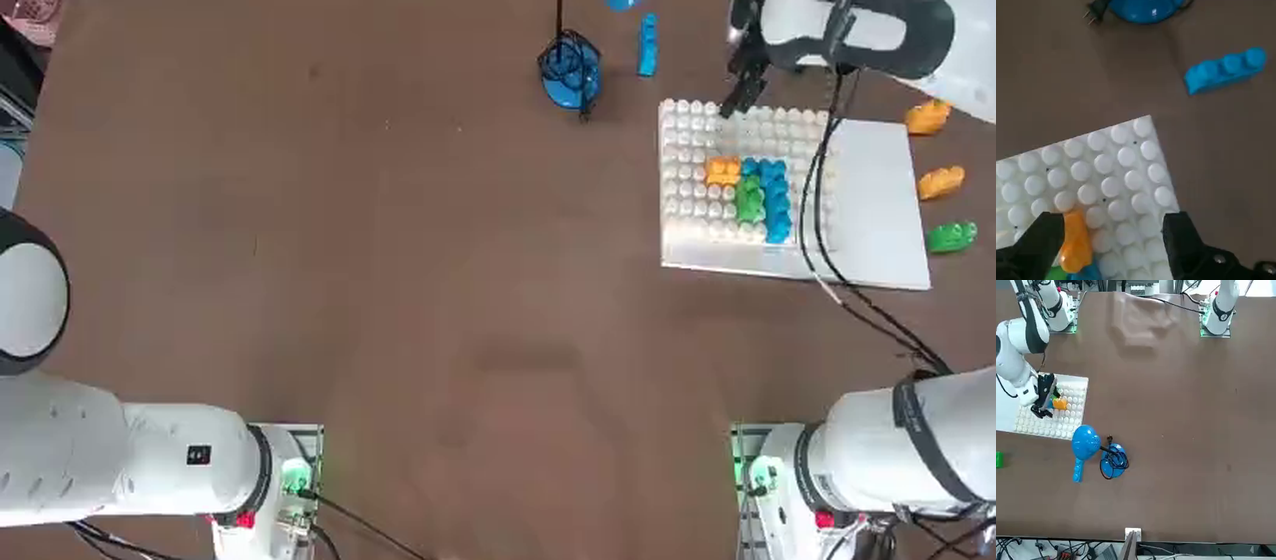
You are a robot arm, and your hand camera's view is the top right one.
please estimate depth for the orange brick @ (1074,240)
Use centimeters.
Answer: 26.6 centimeters
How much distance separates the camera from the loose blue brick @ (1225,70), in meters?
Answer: 0.302 meters
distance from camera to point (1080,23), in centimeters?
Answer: 35.3 centimeters
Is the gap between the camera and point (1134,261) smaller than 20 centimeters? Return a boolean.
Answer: False
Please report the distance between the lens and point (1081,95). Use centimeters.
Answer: 34.3 centimeters
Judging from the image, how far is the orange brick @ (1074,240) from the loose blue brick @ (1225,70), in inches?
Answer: 11.0 inches
